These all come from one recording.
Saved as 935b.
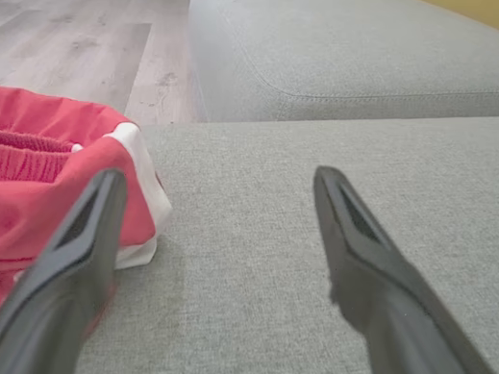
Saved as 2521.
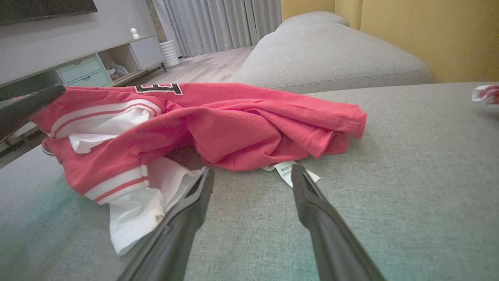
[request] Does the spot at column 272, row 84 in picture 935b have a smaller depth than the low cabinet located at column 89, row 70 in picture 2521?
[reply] yep
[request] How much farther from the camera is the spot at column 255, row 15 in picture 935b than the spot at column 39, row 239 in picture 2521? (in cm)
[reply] 73.7
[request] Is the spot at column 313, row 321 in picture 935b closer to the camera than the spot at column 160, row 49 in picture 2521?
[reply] yep
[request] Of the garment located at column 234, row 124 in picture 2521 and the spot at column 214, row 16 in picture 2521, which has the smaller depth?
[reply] garment located at column 234, row 124 in picture 2521
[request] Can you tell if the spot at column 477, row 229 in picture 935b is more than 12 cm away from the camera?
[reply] yep
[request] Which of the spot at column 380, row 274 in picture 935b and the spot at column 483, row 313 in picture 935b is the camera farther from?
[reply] spot at column 483, row 313 in picture 935b
